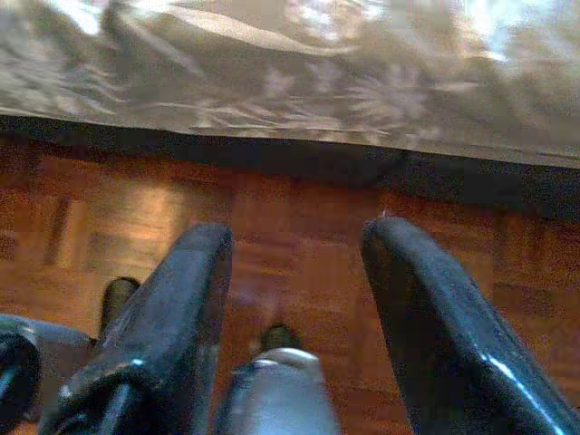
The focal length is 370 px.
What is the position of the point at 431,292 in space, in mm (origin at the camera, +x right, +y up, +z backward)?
(26, -14, -65)

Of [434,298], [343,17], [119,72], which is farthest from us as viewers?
[119,72]

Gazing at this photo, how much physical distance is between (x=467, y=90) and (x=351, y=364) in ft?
1.737

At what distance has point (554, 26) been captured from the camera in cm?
33.1

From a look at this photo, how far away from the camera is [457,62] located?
35.3 cm

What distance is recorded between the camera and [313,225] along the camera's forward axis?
2.342 feet

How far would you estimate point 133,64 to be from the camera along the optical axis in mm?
382

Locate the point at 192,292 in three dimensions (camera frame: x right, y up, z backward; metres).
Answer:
(-0.017, -0.014, -0.064)

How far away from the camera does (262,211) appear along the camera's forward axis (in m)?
0.709

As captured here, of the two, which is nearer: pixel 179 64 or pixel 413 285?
pixel 413 285

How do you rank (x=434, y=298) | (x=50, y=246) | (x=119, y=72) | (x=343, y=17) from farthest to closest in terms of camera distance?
(x=50, y=246)
(x=119, y=72)
(x=343, y=17)
(x=434, y=298)

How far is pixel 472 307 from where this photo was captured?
6.2cm

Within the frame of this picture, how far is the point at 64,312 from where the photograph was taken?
0.671 meters

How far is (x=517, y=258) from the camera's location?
0.751 metres

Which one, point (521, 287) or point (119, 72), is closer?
point (119, 72)

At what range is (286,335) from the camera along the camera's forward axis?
677 millimetres

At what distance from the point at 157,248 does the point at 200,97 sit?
0.368 m

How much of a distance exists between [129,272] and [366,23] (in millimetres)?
586

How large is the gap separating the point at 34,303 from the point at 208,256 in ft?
2.501

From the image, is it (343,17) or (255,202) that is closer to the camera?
(343,17)

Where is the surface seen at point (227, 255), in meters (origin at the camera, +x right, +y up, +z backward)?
(-0.016, -0.010, -0.092)

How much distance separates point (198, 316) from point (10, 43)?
1.485ft

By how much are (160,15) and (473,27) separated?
0.922 ft
